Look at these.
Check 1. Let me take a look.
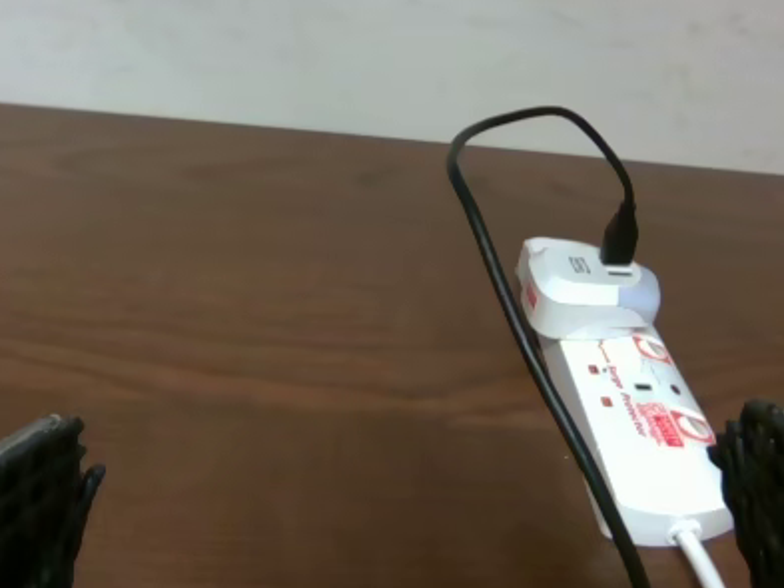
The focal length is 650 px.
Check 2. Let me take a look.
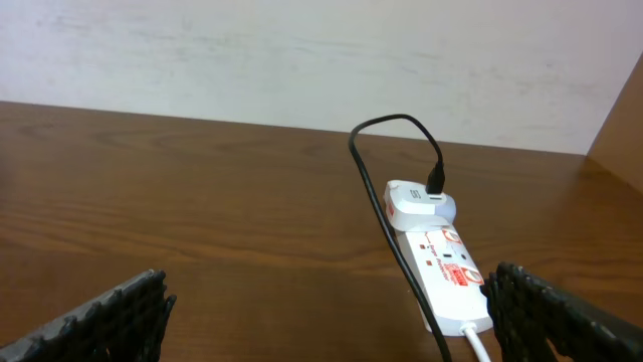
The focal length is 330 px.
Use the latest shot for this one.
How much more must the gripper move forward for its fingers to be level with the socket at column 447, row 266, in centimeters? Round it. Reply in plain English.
Along the tool axis, the socket at column 447, row 266 sits beyond the tool tip by 18 cm.
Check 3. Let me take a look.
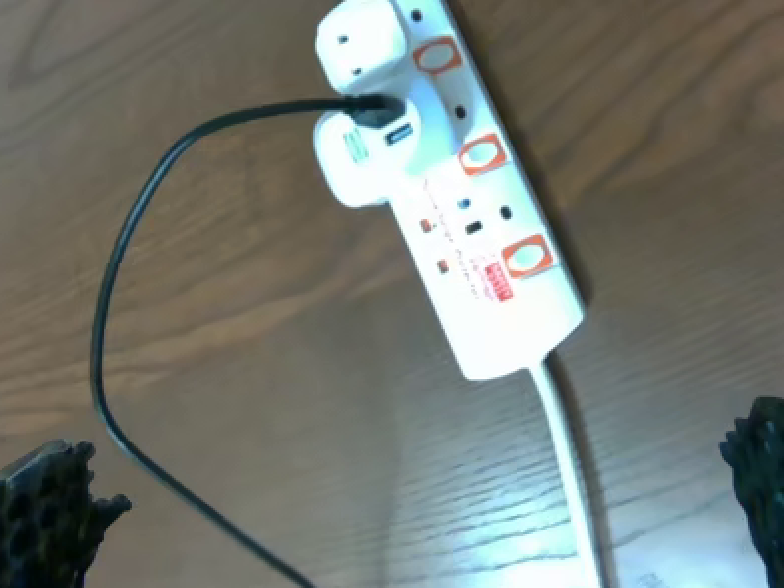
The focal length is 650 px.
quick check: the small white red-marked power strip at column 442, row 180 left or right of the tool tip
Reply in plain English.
To grasp the small white red-marked power strip at column 442, row 180, the jaws have to slide right.
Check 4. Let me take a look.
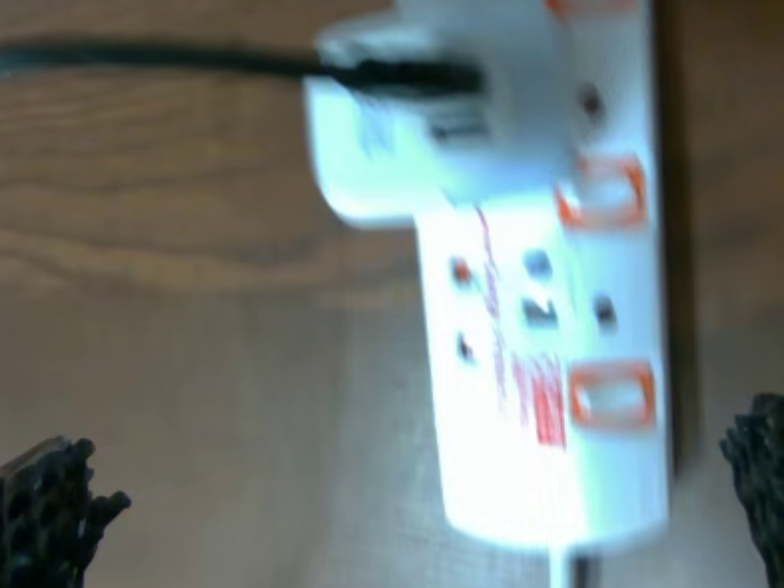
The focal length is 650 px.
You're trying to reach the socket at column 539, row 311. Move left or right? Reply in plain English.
With respect to the fingers, the socket at column 539, row 311 is located on the right.
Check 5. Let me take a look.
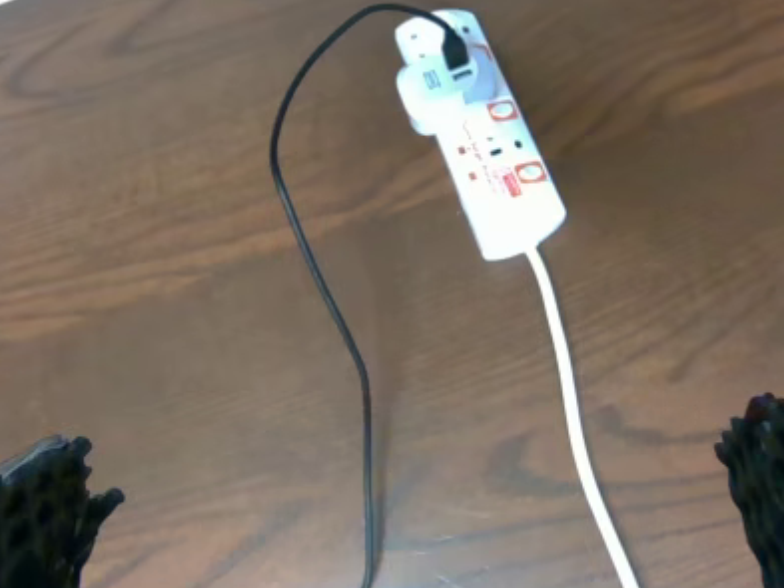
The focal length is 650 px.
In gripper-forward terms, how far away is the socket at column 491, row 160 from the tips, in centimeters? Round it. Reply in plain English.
The axial distance from the jaws to the socket at column 491, row 160 is 38 cm.
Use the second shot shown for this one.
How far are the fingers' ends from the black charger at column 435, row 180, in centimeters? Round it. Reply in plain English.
The separation between the fingertips and the black charger at column 435, row 180 measures 29 cm.
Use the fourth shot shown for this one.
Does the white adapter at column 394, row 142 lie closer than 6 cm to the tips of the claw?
No
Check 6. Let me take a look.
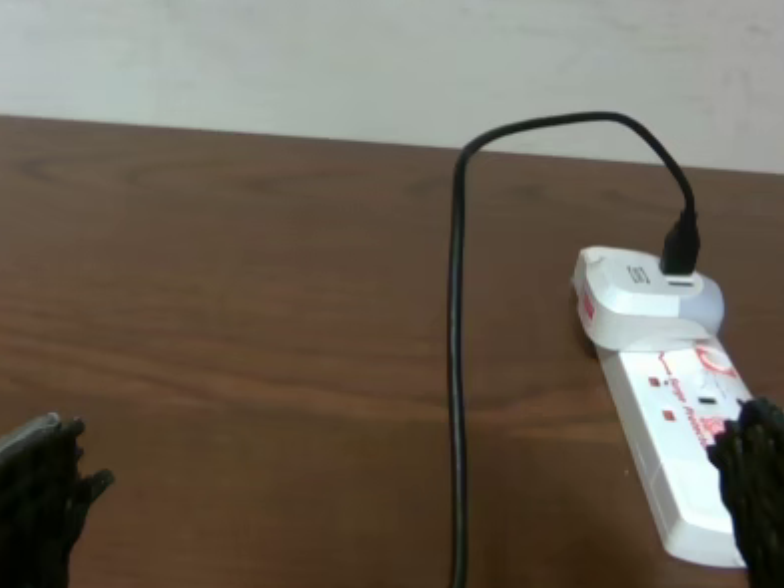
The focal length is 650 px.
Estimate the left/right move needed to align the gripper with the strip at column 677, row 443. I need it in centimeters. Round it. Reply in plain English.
To line the gripper up with the strip at column 677, row 443, it needs to move 13 cm right.
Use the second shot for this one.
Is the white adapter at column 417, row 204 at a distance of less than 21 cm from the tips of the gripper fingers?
No
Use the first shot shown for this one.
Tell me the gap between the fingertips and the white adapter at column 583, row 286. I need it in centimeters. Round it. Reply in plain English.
Measured at the fingertips, my distance to the white adapter at column 583, row 286 is 27 cm.
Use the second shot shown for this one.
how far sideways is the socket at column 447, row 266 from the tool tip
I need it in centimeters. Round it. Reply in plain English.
Measured sideways from the fingers, the position of the socket at column 447, row 266 is 12 cm right.
